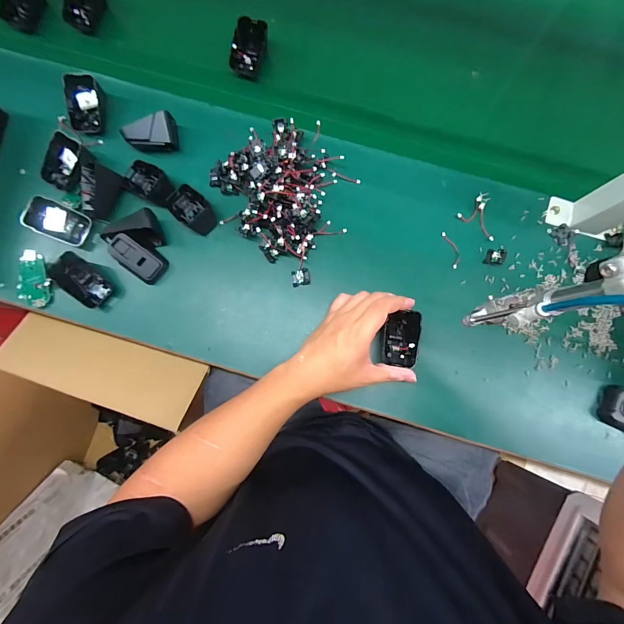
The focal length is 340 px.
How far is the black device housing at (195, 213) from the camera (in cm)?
46.1
